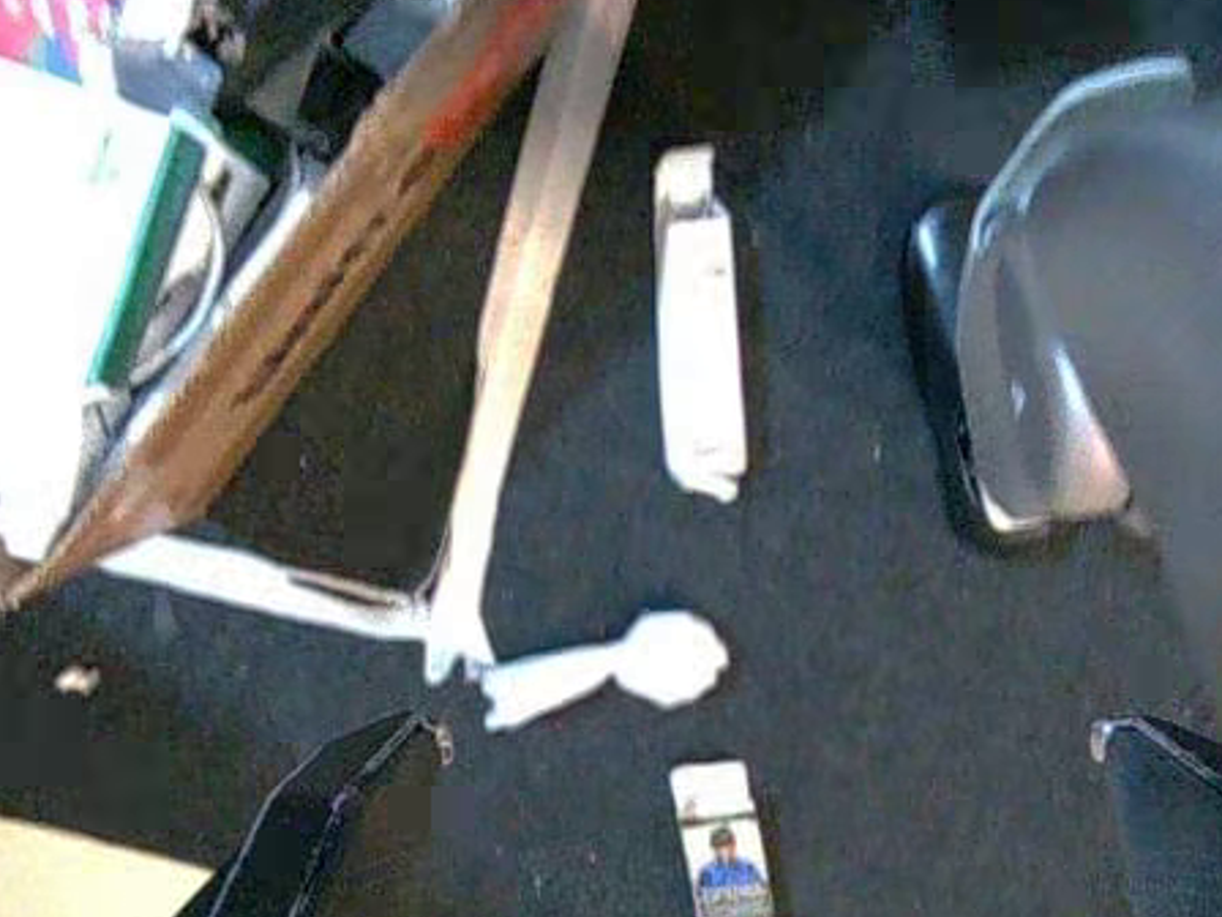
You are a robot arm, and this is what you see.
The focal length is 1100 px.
What distance separates the crumpled white scrap from the white packet?

200 millimeters

How wide do my fingers need to spread to hold the white packet?

43 millimeters

How long is the white packet in actual size?

177 millimeters

Compute the depth of the small card in camera coordinates.

660 millimeters

How far into the scene is the crumpled white scrap, counting from the camera?

622 millimeters

